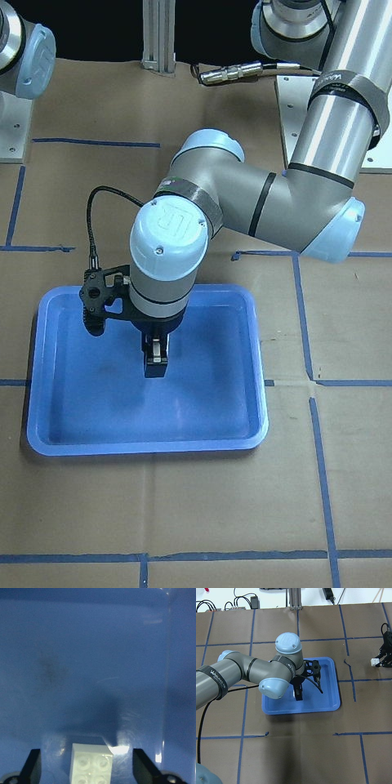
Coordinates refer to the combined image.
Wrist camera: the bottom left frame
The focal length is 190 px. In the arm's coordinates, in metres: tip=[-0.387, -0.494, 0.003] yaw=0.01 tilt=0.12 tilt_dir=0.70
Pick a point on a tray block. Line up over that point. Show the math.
Tray block: pixel (91, 765)
Spot straight below the gripper: (87, 754)
Gap right in the picture ≈ 0.002 m
Gap up in the picture ≈ -0.006 m
Picture right, in the arm's axes = (cos(yaw), sin(yaw)) = (cos(0.01), sin(0.01)) = (1.000, 0.010)
Picture up, in the arm's axes = (-sin(yaw), cos(yaw)) = (-0.010, 1.000)
Move = gap right × picture right + gap up × picture up = 0.002 × (1.000, 0.010) + (-0.006) × (-0.010, 1.000) = (0.002, -0.006) m
Target = tip + move = (-0.387, -0.494) + (0.002, -0.006) = (-0.385, -0.500) m
Distance to move = √(0.002² + (-0.006)²) = 0.006 m
Already lined up (within 0.02 m)? 0.006 < 0.02, so yes
